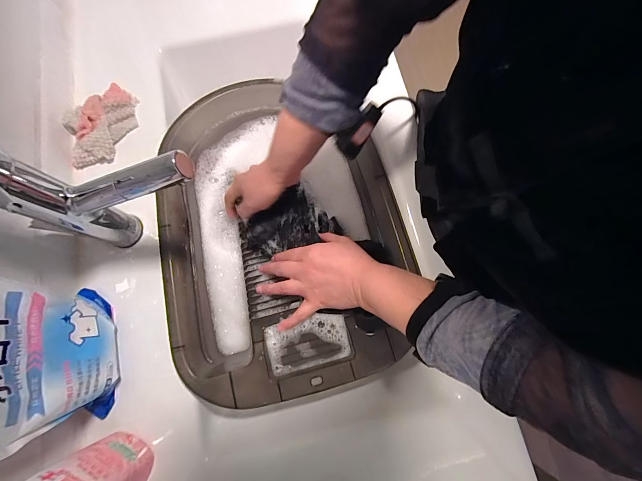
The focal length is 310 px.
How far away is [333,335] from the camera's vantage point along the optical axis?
40.6cm

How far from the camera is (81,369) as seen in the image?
1.093 feet

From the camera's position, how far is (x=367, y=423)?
0.384 meters

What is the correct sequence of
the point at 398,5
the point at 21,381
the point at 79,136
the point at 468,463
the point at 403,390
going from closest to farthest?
the point at 398,5
the point at 21,381
the point at 403,390
the point at 79,136
the point at 468,463

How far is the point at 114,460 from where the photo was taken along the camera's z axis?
1.055 feet

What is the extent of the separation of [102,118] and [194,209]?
0.171m

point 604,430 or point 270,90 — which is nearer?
point 604,430

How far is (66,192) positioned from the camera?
1.031ft

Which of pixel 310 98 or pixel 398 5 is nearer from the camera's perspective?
pixel 398 5

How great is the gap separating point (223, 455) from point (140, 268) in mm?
259

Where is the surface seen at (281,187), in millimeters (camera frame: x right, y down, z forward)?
(-51, -70, 406)

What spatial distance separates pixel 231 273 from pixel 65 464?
263 millimetres

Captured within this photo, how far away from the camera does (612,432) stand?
0.185 metres

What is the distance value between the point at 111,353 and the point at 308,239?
0.278 metres

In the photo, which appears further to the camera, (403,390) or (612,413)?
(403,390)

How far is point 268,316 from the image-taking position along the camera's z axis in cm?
41.3

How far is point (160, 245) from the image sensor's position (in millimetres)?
423

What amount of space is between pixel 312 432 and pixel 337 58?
42.1 centimetres

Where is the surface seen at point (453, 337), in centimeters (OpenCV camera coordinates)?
(11.7, 8.6, 27.7)

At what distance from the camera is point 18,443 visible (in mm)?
269

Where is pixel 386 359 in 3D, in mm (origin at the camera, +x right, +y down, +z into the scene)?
(81, 148, 385)

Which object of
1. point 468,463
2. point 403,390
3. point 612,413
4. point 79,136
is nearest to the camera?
point 612,413

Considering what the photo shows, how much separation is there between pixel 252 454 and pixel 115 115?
509 millimetres
